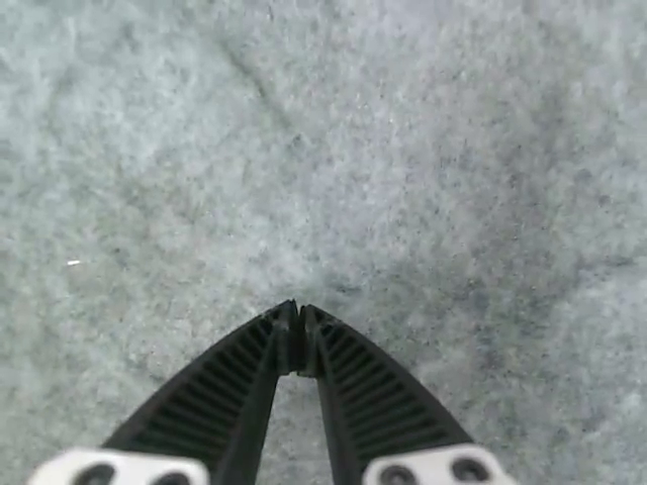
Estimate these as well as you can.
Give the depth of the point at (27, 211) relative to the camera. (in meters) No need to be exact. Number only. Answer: 0.11
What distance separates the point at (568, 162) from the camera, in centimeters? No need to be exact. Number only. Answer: 14
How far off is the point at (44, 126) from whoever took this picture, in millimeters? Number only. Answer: 113
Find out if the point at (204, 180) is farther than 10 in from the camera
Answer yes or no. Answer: no
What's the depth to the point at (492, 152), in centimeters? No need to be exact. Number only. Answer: 14
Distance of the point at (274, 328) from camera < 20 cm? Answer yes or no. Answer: yes
